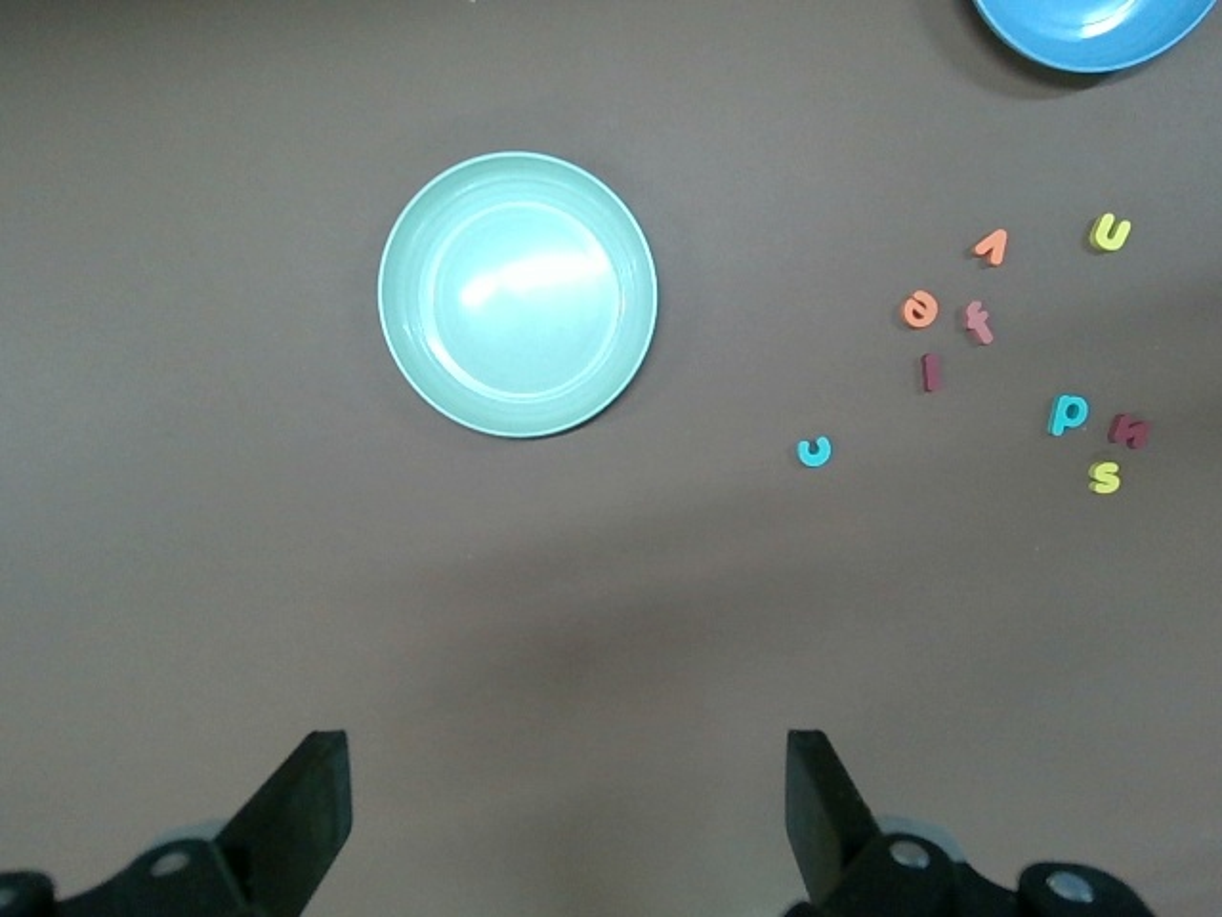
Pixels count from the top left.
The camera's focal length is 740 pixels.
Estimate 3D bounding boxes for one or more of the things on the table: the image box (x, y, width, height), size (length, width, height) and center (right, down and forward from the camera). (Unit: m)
mint green plate: [378, 153, 279, 284], [0.193, 0.193, 0.020], [-0.067, -0.117, 0.540] m

